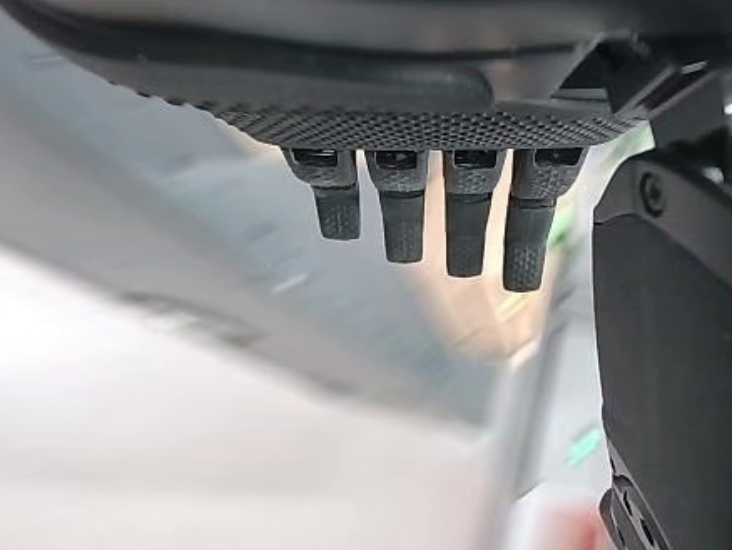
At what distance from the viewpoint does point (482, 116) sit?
0.241ft

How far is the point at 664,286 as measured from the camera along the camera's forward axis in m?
0.071

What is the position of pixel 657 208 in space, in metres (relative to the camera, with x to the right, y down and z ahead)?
(0.042, -0.010, 0.069)

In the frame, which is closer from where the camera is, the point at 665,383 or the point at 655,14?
the point at 655,14

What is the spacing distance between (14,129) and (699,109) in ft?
1.367

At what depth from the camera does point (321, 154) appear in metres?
0.121

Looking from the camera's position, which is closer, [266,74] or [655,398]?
[266,74]

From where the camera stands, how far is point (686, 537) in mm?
78

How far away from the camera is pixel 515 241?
145 mm

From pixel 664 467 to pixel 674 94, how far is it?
0.201ft

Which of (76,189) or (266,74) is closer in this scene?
(266,74)

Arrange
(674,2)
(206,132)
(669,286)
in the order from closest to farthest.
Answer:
(674,2) → (669,286) → (206,132)

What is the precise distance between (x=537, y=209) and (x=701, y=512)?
8.2 cm

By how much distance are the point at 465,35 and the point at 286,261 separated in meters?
0.431

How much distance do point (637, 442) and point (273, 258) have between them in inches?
15.69

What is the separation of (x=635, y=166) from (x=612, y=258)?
0.059 ft

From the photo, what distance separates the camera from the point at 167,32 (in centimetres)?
5.6

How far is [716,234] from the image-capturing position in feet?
0.192

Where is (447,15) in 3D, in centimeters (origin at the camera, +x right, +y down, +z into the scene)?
(0.8, -2.5, 5.0)

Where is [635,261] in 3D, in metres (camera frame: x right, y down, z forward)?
(0.044, -0.002, 0.077)

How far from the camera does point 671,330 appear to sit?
0.071m

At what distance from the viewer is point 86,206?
1.476 feet

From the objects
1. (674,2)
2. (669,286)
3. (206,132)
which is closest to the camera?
(674,2)
